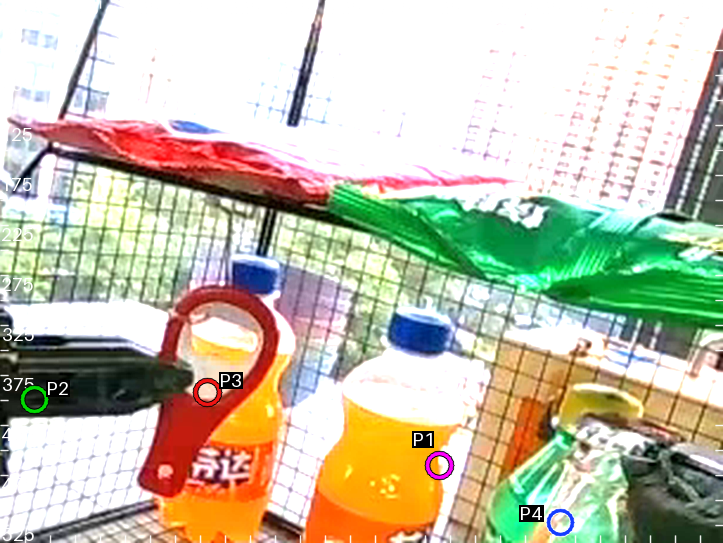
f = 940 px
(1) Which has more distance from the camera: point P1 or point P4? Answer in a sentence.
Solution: Point P1 is farther.
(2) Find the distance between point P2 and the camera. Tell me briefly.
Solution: Depth: 31.8 cm.
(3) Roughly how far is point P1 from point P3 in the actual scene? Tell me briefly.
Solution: Around 12.9 cm.
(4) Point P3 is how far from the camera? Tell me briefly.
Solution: 36.1 cm from the camera.
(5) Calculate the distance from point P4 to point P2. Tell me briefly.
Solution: 18.1 cm
